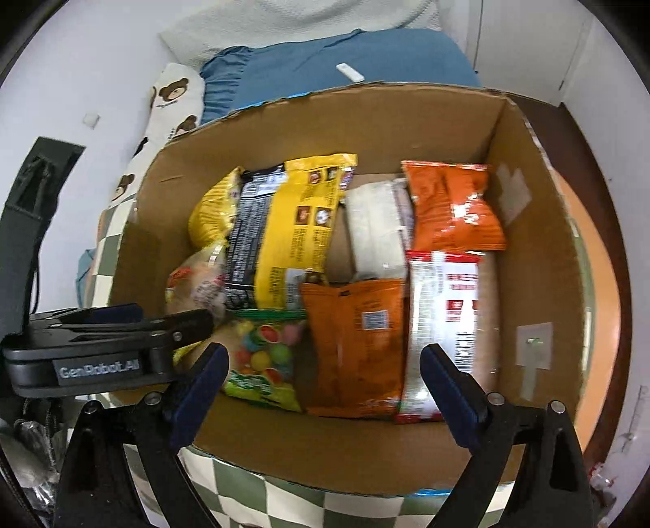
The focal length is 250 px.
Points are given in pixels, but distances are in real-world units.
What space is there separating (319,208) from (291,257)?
0.156 feet

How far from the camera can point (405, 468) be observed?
0.099 metres

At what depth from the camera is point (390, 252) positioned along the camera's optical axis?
0.188m

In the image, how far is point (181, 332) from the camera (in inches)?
4.50

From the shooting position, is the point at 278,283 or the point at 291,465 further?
the point at 278,283

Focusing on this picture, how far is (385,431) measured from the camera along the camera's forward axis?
0.498 ft

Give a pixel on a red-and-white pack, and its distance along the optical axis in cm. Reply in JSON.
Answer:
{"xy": [442, 325], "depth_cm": 16.8}

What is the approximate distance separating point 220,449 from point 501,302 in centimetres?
23.4

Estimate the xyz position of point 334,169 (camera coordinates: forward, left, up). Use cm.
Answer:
(21.8, -1.2, 9.6)

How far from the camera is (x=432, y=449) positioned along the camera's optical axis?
0.115m

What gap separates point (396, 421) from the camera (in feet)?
0.541

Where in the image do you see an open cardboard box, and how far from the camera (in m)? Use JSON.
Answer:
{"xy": [528, 227], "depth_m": 0.132}

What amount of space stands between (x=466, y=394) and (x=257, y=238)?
0.192 meters

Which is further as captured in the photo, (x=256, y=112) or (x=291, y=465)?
(x=256, y=112)

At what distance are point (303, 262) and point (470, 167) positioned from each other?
170mm

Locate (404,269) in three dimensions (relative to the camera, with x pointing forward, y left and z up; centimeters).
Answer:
(18.2, -6.2, 0.3)

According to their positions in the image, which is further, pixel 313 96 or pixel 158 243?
pixel 158 243

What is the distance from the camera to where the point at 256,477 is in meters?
0.213

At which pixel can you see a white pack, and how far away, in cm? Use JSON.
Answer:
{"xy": [377, 227], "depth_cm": 19.7}

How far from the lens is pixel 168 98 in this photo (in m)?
0.771
